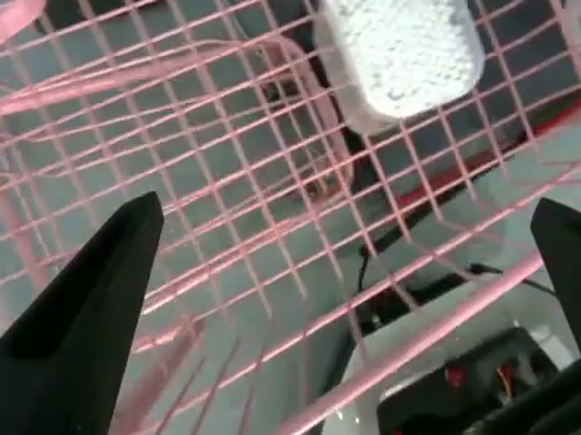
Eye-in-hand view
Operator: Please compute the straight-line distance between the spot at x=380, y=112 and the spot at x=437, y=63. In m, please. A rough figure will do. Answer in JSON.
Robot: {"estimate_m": 0.03}
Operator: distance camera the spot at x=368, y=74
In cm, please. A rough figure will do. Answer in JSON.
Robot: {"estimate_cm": 21}
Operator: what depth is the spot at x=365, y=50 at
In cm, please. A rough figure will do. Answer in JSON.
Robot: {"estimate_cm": 21}
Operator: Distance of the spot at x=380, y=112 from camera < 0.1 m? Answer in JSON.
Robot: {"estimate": false}
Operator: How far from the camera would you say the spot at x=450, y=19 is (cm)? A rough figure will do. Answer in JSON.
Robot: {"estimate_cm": 21}
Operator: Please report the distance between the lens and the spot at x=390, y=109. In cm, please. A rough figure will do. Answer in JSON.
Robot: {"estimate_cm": 22}
